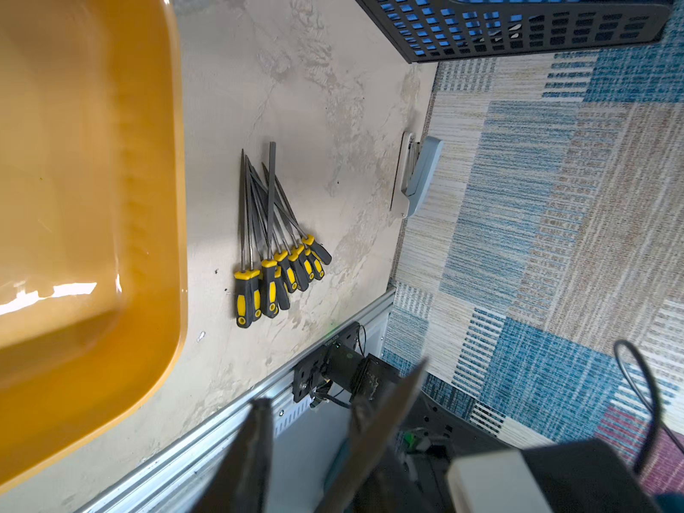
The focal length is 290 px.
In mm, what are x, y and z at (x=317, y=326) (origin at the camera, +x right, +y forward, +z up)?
(-45, 490, -111)

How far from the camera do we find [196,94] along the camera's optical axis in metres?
0.212

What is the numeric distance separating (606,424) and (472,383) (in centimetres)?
23.0

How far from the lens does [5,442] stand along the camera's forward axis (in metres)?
0.138

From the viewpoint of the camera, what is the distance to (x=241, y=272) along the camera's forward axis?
0.298 m

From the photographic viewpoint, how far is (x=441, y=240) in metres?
0.724

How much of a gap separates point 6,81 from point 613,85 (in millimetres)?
782

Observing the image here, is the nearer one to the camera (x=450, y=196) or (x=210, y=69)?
(x=210, y=69)

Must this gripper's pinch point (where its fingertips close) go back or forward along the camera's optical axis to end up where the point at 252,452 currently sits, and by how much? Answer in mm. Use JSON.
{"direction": "back", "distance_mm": 23}

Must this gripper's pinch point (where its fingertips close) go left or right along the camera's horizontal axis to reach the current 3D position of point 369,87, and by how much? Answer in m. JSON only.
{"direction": "right", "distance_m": 0.048}

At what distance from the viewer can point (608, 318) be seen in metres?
0.584

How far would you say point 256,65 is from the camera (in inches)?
9.88

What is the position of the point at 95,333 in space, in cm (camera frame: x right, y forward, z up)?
(-17.7, 19.0, -5.2)

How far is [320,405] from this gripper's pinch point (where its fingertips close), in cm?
52.9

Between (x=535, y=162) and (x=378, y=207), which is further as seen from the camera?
(x=535, y=162)

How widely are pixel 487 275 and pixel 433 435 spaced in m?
0.380

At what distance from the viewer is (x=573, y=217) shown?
589 millimetres

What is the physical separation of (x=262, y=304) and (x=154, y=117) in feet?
0.710

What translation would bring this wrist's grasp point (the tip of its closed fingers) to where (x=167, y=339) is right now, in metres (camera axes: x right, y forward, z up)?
(-0.110, 0.090, -0.005)

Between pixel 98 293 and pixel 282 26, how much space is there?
269 millimetres

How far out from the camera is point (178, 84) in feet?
0.455

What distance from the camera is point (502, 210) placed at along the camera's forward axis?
2.141 feet

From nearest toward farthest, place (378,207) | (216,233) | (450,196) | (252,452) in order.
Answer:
(252,452) → (216,233) → (378,207) → (450,196)

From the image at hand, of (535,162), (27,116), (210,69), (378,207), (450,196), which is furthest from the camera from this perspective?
(450,196)

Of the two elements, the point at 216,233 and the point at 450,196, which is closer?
the point at 216,233

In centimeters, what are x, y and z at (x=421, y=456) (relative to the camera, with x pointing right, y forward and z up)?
(1.9, 7.4, -4.6)

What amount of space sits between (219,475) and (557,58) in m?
0.770
